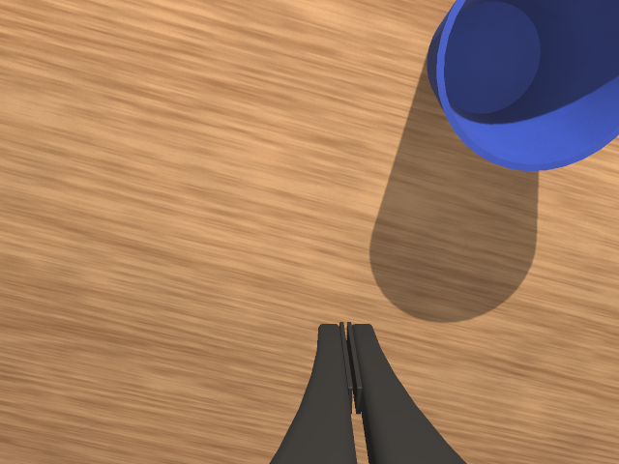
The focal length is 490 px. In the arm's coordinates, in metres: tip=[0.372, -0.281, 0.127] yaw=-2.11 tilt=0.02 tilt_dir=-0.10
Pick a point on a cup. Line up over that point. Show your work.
Cup: at (529, 78)
Going straight down, the gripper lands at: (325, 188)
Error right in the image ≈ 0.111 m
Error up in the image ≈ 0.063 m
Image right, in the arm's axes = (cos(yaw), sin(yaw)) = (cos(-2.11), sin(-2.11)) = (-0.513, -0.858)
Image up, in the arm's axes = (-sin(yaw), cos(yaw)) = (0.858, -0.513)
Move = error right × image right + error up × image up = 0.111 × (-0.513, -0.858) + 0.063 × (0.858, -0.513) = (-0.003, -0.128) m
Target = tip + move = (0.372, -0.281) + (-0.003, -0.128) = (0.369, -0.409) m
Distance to move = √((-0.003)² + (-0.128)²) = 0.128 m
Already lined up (within 0.02 m)? 0.128 ≥ 0.02, so no
